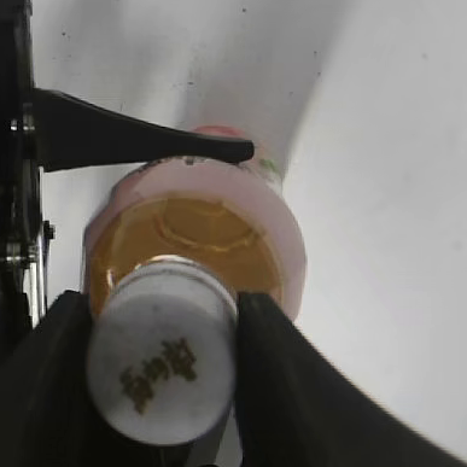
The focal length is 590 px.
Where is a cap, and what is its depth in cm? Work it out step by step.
Pixel: (162, 369)
Endpoints: (157, 446), (164, 259)
Span in pixels = √((164 − 157)² + (446 − 259)²) = 187 px
Real span ≈ 3.6 cm
Distance from the camera = focal length × real span / span in pixels = 590 × 3.6 / 187 = 11.4 cm
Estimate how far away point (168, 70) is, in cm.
30.9
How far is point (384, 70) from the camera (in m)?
0.30
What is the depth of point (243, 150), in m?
0.19
